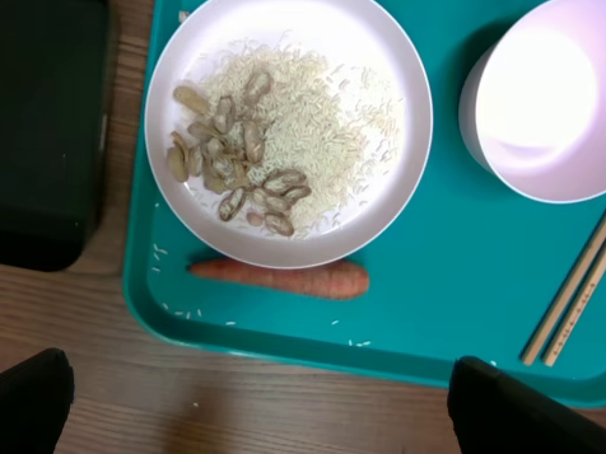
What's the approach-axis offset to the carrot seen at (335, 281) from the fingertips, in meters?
0.169 meters.
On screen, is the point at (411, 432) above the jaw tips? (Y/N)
N.
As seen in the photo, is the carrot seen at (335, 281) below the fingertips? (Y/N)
N.
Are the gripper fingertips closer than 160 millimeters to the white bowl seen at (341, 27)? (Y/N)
N.
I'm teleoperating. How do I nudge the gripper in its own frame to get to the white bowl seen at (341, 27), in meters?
0.052 meters right / 0.071 meters up / 0.226 meters forward.
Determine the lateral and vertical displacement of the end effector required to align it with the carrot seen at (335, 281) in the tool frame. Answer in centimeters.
5.1 centimeters right / 8.8 centimeters down.
